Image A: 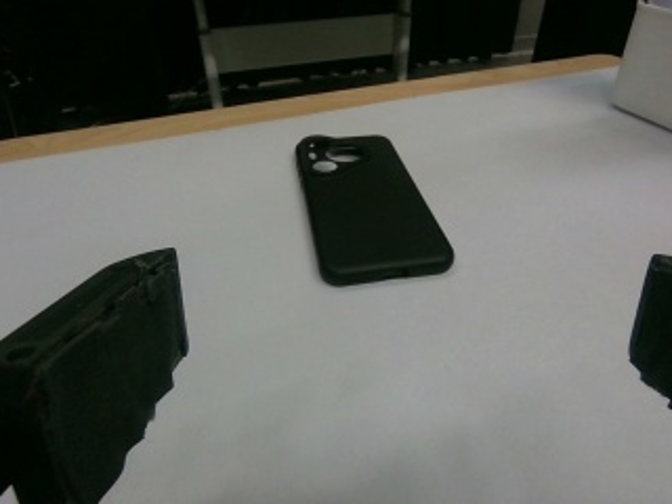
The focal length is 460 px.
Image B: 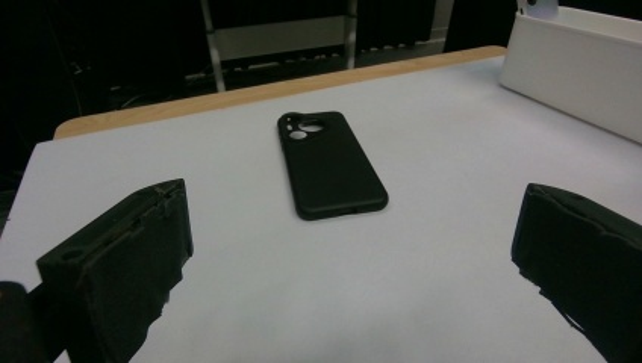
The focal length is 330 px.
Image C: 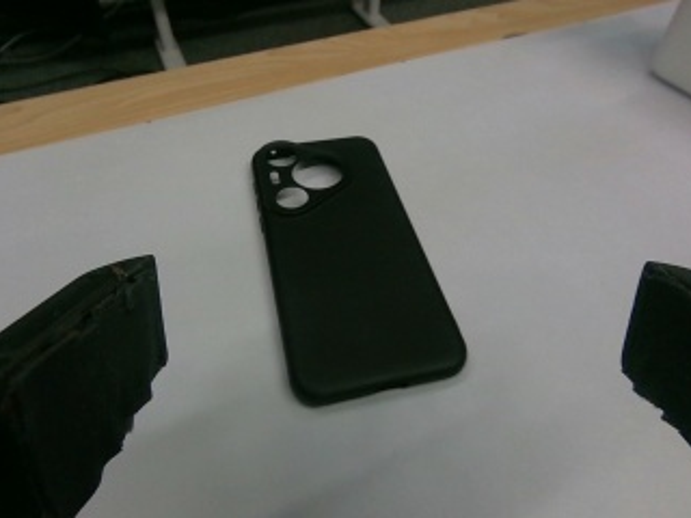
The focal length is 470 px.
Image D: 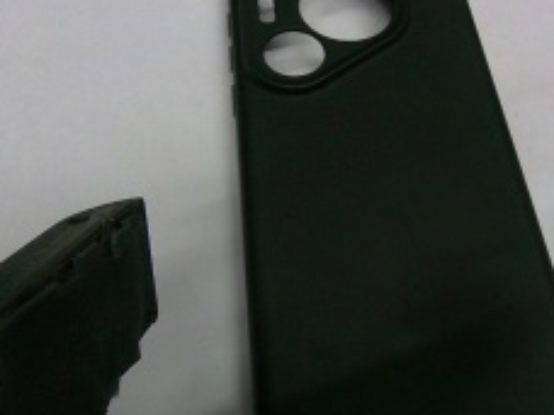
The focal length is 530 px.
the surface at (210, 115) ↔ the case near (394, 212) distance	0.063 m
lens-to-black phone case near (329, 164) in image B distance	0.305 m
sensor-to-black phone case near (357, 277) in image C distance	0.225 m
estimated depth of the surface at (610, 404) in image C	0.199 m
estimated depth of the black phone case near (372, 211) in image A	0.289 m
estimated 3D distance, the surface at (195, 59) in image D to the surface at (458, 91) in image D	0.081 m
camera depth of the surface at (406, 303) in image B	0.207 m
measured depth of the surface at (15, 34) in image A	1.631 m
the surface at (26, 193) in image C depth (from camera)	0.266 m
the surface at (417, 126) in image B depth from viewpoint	0.381 m
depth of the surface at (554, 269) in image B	0.077 m
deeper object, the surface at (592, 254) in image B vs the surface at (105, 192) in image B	the surface at (105, 192) in image B
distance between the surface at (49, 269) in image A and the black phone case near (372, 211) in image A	0.189 m
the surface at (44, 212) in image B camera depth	0.268 m
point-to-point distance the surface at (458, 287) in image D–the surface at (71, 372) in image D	0.086 m
